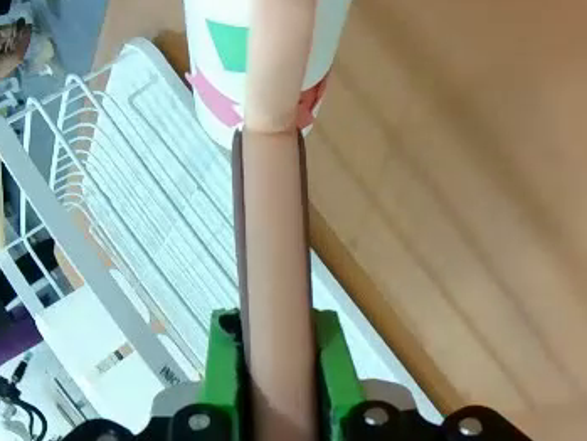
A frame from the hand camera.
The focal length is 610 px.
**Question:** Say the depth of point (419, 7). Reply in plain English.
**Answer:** Point (419, 7) is at a depth of 26.8cm.

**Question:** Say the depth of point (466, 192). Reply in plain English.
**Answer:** Point (466, 192) is at a depth of 31.0cm.

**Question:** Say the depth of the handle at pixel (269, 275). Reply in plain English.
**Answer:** The handle at pixel (269, 275) is at a depth of 13.9cm.

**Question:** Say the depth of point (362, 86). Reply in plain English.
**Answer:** Point (362, 86) is at a depth of 32.2cm.

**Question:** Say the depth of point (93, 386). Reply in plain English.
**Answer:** Point (93, 386) is at a depth of 56.6cm.

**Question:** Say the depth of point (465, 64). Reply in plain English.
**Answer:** Point (465, 64) is at a depth of 26.8cm.

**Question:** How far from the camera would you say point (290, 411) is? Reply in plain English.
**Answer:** From the lens, point (290, 411) is about 12.8cm away.

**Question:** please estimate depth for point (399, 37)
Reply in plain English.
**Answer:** The range from the camera to point (399, 37) is 28.7cm.

